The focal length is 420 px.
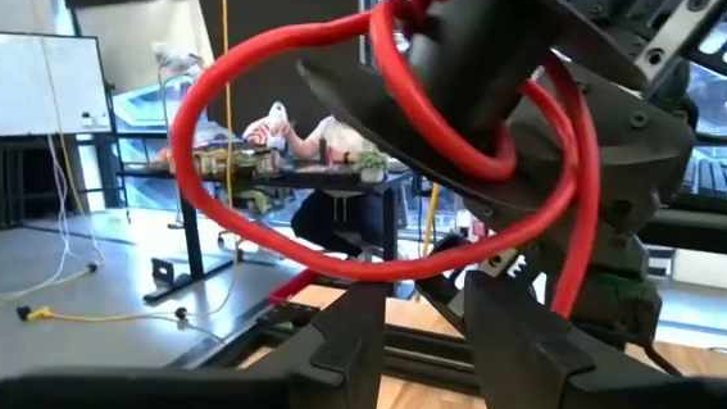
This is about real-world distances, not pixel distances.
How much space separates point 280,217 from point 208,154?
133.0cm

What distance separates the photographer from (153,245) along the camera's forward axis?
327.2 cm

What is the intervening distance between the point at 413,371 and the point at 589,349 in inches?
15.85

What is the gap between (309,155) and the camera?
2180mm

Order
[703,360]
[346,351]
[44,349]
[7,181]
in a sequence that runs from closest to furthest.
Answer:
[346,351], [703,360], [44,349], [7,181]

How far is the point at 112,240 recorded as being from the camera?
3.546 meters

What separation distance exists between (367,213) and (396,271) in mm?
2271

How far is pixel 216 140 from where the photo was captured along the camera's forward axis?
2215 millimetres

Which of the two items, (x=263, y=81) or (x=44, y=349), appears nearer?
(x=44, y=349)

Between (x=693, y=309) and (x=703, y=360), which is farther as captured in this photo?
(x=693, y=309)

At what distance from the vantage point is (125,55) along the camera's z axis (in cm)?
371.4

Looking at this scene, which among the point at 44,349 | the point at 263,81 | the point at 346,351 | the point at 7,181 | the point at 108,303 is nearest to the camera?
the point at 346,351

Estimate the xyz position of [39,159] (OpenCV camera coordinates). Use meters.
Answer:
(-2.847, -0.392, 3.706)

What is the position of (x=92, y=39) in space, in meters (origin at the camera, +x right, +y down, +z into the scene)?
(-2.130, -1.302, 3.347)

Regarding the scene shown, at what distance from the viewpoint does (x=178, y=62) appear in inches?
139.82

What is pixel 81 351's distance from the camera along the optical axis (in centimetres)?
196.7

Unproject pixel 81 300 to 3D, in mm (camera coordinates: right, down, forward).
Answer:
(-1676, 573, 2476)

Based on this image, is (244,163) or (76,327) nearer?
(244,163)

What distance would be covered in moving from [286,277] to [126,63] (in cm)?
252.4

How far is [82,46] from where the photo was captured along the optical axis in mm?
3323

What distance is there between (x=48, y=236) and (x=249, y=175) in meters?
2.763

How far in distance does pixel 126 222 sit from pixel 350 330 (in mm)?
4460

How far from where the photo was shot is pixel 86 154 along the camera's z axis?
150.08 inches
